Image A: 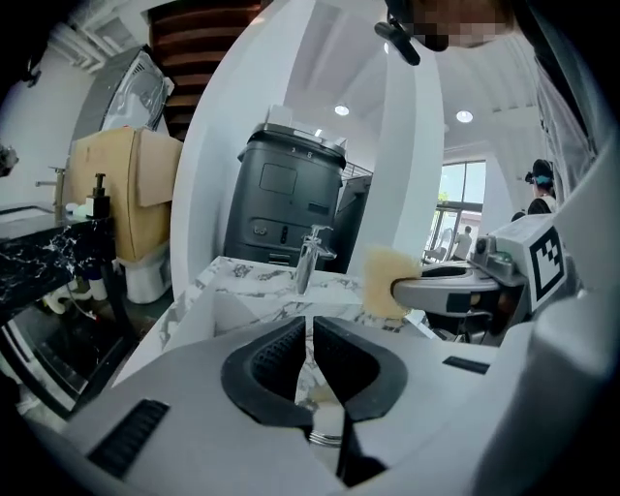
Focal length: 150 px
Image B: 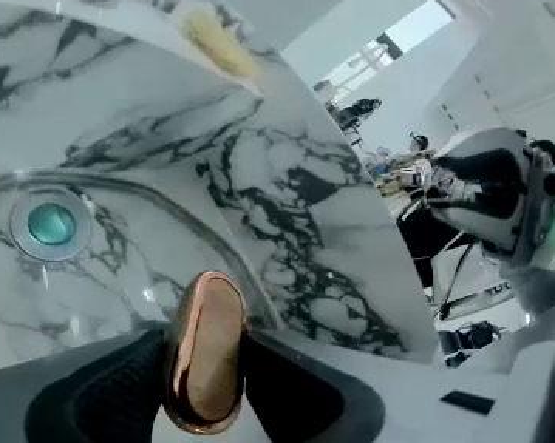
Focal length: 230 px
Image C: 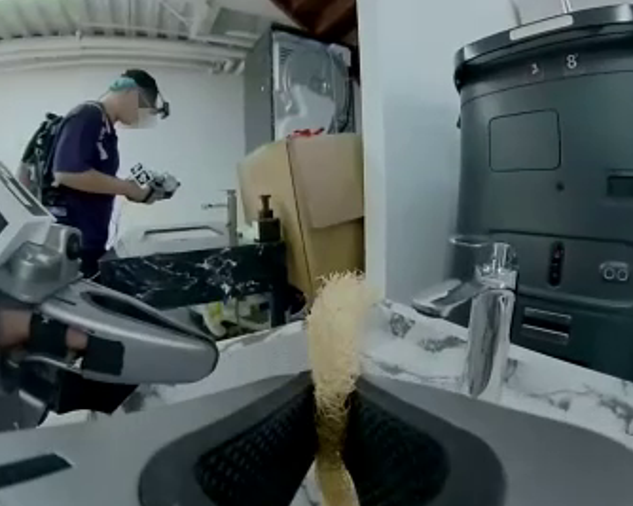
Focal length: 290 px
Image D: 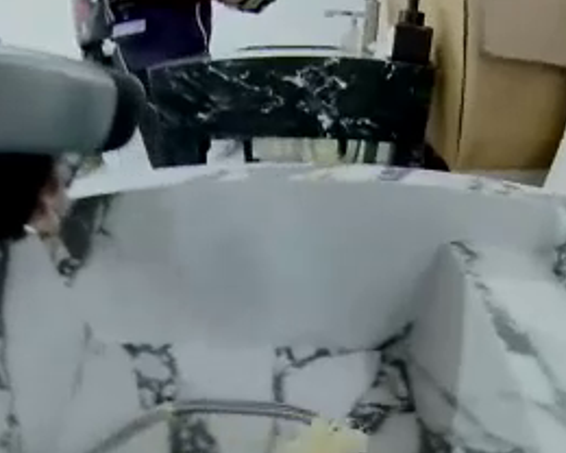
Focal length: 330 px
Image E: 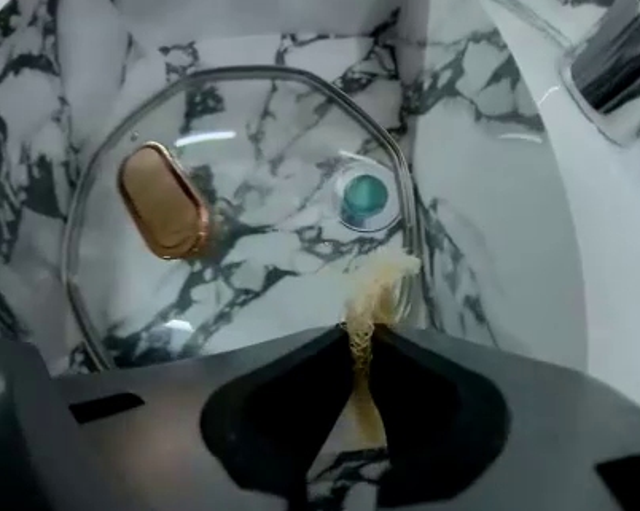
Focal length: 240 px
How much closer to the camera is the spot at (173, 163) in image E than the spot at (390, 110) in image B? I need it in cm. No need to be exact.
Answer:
380
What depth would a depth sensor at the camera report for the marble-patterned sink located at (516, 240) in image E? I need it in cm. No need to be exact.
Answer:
7
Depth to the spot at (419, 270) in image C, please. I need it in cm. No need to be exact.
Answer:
90
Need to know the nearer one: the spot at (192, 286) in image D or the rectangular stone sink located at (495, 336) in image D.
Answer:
rectangular stone sink located at (495, 336) in image D
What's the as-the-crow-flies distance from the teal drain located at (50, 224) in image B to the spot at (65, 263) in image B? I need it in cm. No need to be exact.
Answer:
3
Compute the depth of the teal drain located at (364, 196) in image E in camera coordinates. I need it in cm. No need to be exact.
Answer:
18
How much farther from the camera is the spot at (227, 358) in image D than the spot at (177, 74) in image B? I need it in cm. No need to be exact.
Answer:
17
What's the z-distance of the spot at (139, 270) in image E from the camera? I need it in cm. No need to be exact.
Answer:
18
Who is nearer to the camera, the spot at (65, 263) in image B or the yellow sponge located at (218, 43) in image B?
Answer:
spot at (65, 263) in image B
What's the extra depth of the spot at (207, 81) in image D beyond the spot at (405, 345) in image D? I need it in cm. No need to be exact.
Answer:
34
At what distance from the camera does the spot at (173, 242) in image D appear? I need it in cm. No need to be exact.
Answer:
25
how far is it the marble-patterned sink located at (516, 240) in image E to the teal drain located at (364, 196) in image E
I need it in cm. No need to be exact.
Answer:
13
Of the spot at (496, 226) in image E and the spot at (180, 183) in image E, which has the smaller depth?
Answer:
spot at (496, 226) in image E
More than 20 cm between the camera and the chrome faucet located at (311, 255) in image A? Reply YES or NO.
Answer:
YES.
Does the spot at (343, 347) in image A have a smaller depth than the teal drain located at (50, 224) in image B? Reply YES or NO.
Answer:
YES.
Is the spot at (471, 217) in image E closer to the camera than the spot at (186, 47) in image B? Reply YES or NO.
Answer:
YES.
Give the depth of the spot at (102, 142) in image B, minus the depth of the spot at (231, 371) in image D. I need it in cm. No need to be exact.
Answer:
-14
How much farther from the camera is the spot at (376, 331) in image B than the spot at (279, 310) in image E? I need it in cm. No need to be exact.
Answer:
9
